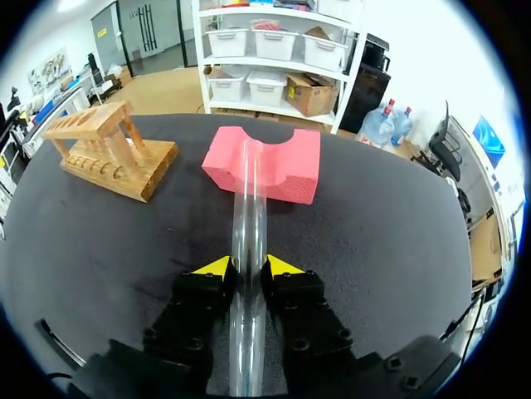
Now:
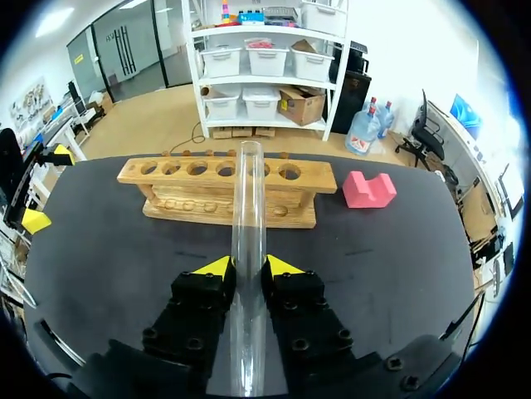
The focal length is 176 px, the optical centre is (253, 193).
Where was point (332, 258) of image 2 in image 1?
[146, 252]
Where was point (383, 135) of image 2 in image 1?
[398, 143]
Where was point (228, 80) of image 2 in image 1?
[232, 60]
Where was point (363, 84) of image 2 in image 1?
[382, 82]
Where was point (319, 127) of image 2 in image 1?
[327, 121]
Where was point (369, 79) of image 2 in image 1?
[388, 77]
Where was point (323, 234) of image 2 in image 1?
[154, 215]
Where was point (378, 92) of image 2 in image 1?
[399, 96]
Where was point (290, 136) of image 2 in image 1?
[295, 125]
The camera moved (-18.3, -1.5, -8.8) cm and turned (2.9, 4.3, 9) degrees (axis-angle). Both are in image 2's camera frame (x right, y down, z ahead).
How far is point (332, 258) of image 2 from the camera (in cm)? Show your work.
Match in image 1: (146, 252)
Lens distortion: too large to triangulate
Estimated depth ≈ 19.4 cm
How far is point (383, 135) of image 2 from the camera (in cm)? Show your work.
Match in image 1: (398, 143)
Lens distortion: too large to triangulate
Estimated depth ≈ 160.7 cm
